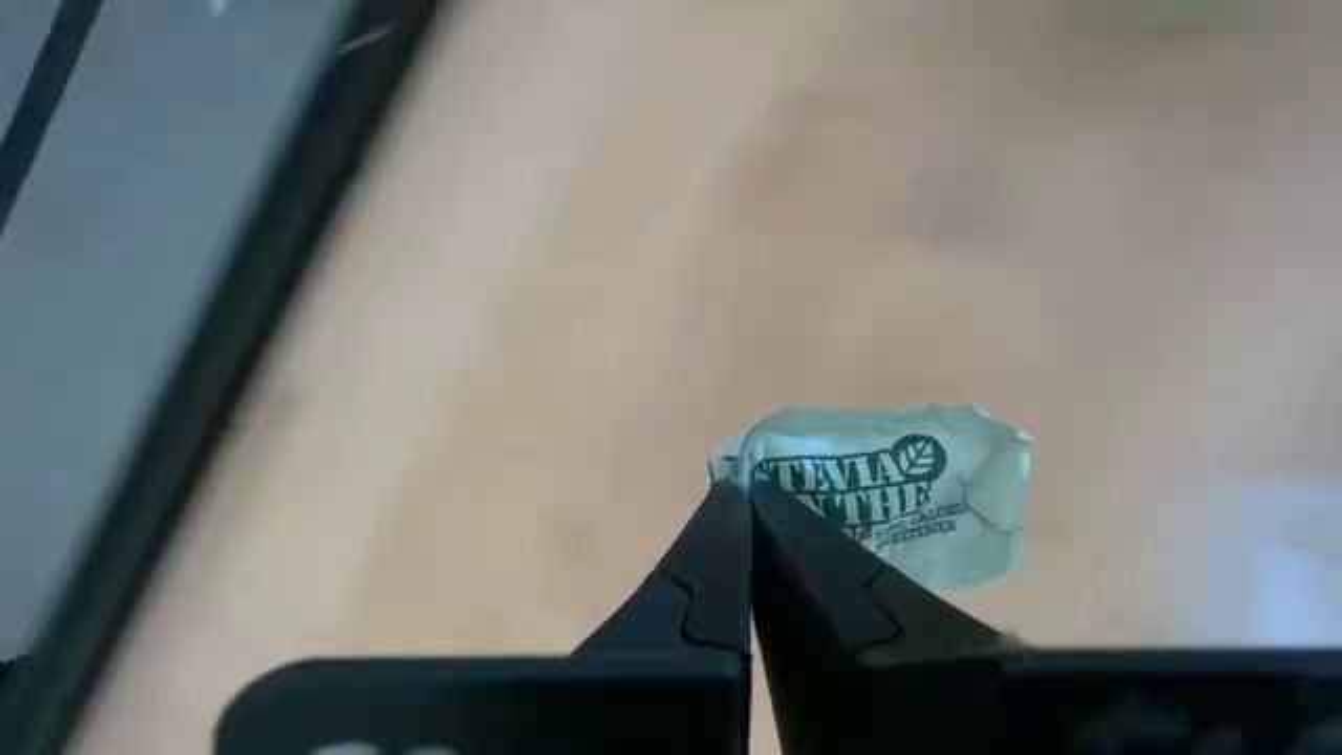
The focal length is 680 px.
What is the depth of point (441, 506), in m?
0.24
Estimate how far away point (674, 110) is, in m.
0.22
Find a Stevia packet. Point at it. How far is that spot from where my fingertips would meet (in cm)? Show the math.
Where the fingertips would meet: at (739, 503), depth ≈ 11.0 cm
Stevia packet: at (892, 493), depth ≈ 10.2 cm
Forward = object depth − fingertip depth = 10.2 − 11.0 = -0.8 cm
Right of the fingertips ≈ 2.2 cm
Down from the fingertips ≈ -0.3 cm
Straight-line distance = √(forward² + right² + down²) = √((-0.8)² + 2.2² + (-0.3)²) = 2.4 cm
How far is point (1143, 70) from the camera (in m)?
0.20
